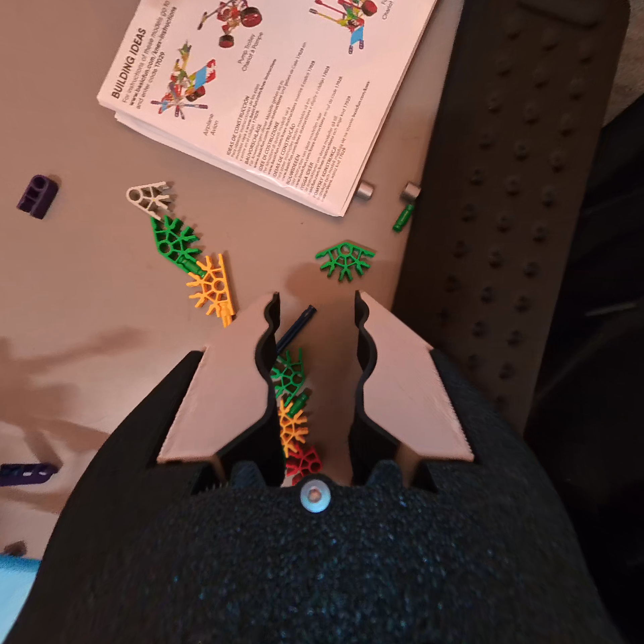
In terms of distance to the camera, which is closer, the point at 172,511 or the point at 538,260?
the point at 172,511

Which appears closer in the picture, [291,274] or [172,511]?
[172,511]

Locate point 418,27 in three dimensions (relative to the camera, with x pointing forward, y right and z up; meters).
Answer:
(0.149, 0.053, 0.162)

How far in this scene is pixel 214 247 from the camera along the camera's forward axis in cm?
16.8

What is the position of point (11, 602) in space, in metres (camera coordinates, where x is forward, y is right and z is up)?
(0.112, -0.129, -0.117)

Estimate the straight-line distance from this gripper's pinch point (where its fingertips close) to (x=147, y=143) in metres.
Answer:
0.14

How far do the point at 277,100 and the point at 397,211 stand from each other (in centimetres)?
9.4

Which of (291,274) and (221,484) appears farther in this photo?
(291,274)

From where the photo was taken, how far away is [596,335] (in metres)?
0.15

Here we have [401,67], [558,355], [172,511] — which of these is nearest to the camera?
[172,511]

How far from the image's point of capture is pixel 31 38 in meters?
0.15

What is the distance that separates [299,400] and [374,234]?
0.12 meters

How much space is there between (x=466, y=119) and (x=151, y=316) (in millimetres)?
223

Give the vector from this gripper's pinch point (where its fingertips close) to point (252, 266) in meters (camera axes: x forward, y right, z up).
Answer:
(0.018, -0.044, 0.019)

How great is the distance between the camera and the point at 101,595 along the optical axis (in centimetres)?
4.0

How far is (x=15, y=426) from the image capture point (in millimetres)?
163

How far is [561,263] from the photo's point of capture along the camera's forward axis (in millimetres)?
165

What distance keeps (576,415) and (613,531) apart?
6.8cm

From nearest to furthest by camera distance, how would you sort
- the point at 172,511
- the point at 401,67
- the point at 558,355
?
the point at 172,511 → the point at 401,67 → the point at 558,355

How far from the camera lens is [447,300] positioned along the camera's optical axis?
162 mm

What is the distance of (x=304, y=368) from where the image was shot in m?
0.18

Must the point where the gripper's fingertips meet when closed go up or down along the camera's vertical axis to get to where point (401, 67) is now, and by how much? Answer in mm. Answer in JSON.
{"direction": "up", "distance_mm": 126}

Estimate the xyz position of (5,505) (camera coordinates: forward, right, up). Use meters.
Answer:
(0.165, -0.193, -0.112)

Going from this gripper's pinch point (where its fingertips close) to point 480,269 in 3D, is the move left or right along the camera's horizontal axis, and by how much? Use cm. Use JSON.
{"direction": "right", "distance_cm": 9.5}

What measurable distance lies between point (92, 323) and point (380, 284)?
18.0 centimetres

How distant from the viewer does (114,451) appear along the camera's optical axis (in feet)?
0.20

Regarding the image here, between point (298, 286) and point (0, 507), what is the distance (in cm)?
22.7
